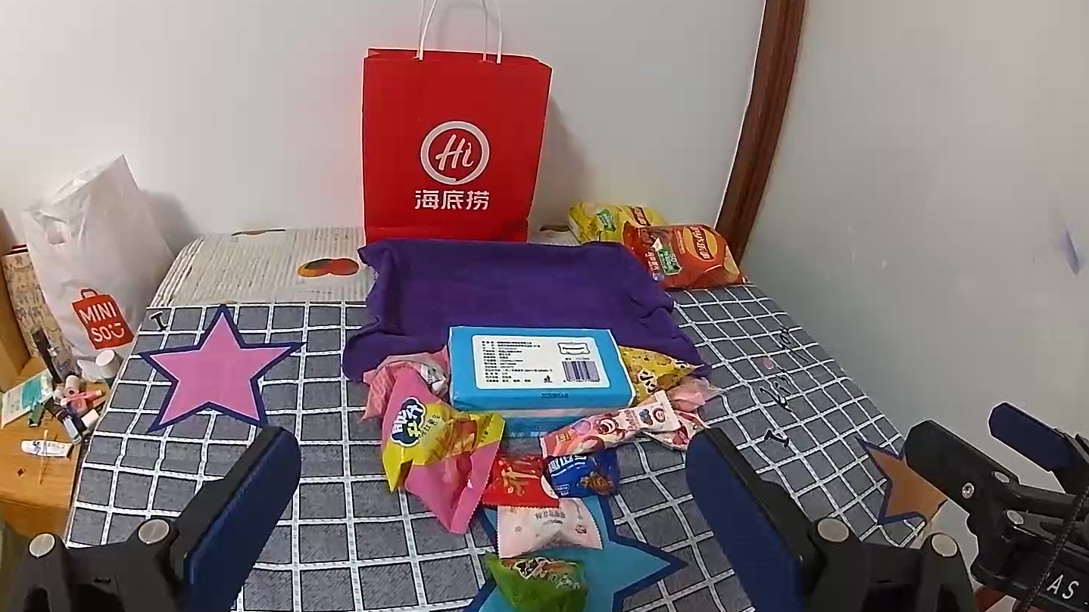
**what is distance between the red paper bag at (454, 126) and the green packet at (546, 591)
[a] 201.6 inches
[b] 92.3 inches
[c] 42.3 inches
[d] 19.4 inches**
[d]

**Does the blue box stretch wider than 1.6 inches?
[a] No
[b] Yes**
[b]

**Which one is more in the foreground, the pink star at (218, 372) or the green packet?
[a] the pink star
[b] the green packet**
[b]

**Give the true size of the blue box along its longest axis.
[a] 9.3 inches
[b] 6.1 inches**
[b]

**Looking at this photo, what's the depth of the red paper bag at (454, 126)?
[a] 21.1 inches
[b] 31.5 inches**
[a]

